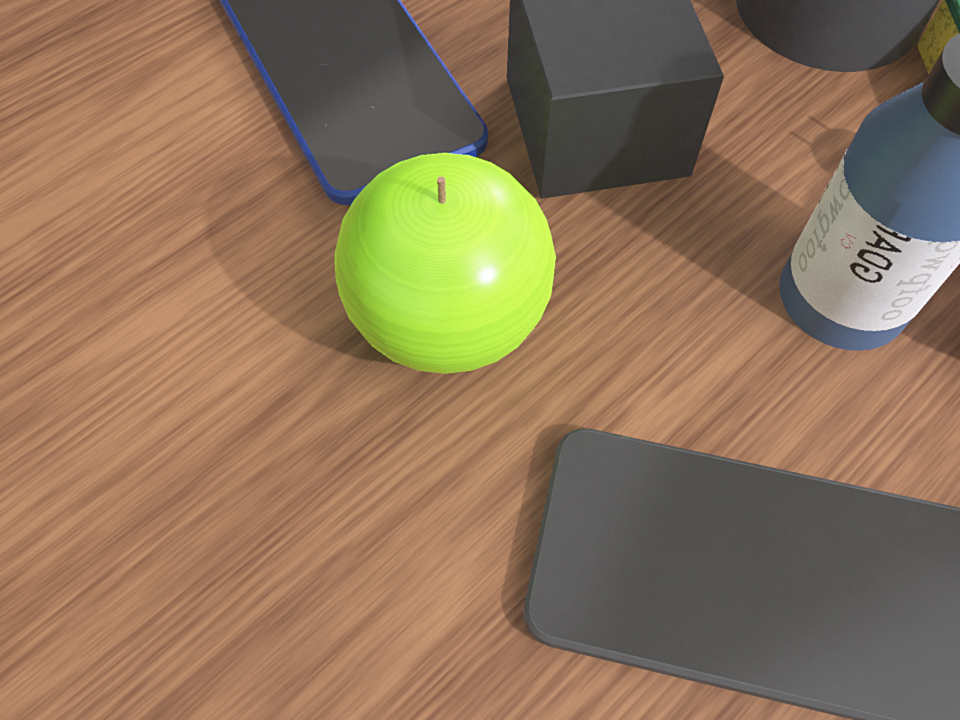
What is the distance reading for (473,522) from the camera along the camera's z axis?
0.30m

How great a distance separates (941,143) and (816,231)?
5.9 centimetres

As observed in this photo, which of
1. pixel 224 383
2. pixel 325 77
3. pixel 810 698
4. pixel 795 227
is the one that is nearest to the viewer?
pixel 810 698

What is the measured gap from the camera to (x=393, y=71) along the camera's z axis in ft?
1.28

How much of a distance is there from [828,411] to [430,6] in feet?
0.85

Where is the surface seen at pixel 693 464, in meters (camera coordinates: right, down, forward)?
(0.073, 0.036, 0.303)

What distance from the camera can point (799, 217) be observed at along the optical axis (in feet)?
1.19

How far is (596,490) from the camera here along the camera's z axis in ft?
0.98

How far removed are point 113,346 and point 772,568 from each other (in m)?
0.25

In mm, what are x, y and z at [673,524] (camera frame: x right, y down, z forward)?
(64, 54, 293)

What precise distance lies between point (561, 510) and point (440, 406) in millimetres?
59

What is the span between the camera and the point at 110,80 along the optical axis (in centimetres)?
39.8

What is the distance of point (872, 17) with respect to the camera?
0.38 meters

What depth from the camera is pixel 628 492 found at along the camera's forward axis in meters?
0.30

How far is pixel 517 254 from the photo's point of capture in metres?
0.28

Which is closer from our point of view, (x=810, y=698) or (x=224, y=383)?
(x=810, y=698)

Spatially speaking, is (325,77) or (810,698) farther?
(325,77)

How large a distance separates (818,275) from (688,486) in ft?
0.29

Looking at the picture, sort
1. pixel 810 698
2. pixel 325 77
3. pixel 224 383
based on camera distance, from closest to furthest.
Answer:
pixel 810 698 → pixel 224 383 → pixel 325 77

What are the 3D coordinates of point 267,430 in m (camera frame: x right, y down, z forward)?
(-0.076, 0.025, 0.317)

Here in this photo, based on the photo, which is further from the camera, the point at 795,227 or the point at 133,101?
the point at 133,101

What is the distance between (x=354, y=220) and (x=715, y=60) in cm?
14.8

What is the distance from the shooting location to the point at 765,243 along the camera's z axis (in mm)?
357
